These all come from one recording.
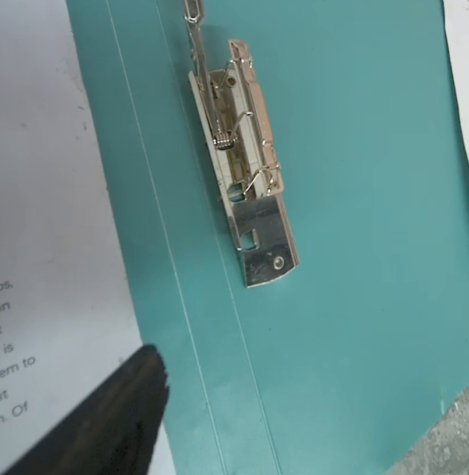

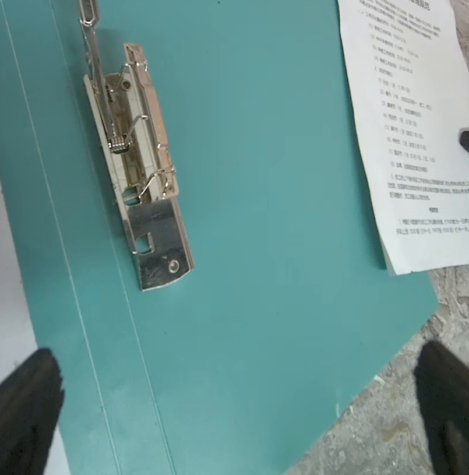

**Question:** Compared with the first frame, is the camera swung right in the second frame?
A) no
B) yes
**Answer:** B)

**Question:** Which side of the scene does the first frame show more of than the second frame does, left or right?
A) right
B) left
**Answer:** B)

